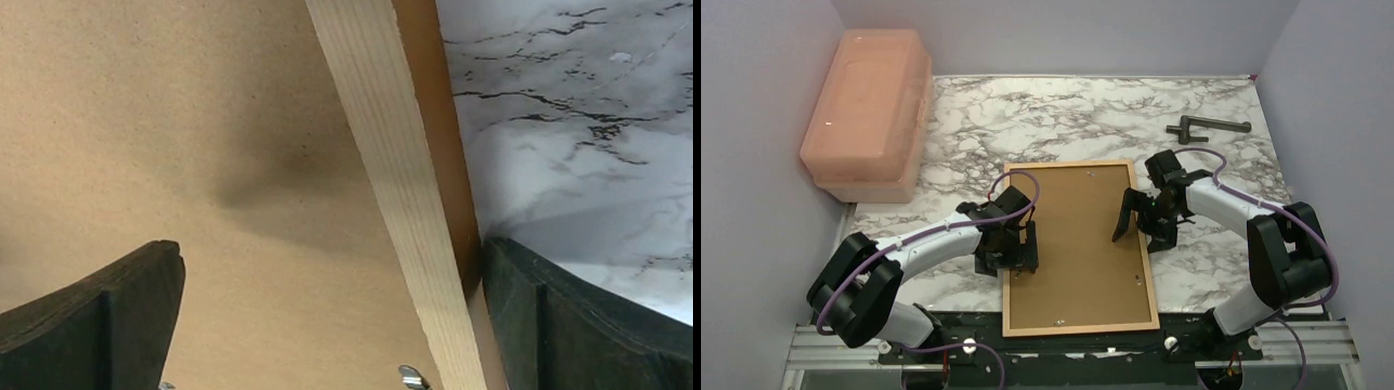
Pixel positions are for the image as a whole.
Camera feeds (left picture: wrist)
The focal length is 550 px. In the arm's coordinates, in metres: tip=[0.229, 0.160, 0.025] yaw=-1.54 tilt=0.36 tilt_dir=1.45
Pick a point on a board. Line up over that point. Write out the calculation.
Board: pixel (87, 24)
Spot straight below the gripper: (342, 228)
Error right in the image ≈ -0.063 m
Error up in the image ≈ 0.053 m
Image right, in the arm's axes = (cos(yaw), sin(yaw)) = (cos(-1.54), sin(-1.54)) = (0.031, -1.000)
Image up, in the arm's axes = (-sin(yaw), cos(yaw)) = (1.000, 0.031)
Move = error right · image right + error up · image up = -0.063 · (0.031, -1.000) + 0.053 · (1.000, 0.031) = (0.051, 0.065) m
Target = tip + move = (0.229, 0.160) + (0.051, 0.065) = (0.280, 0.225) m
Distance to move = √(0.051² + 0.065²) = 0.083 m
Lined up already (within 0.02 m)? 0.083 ≥ 0.02, so no
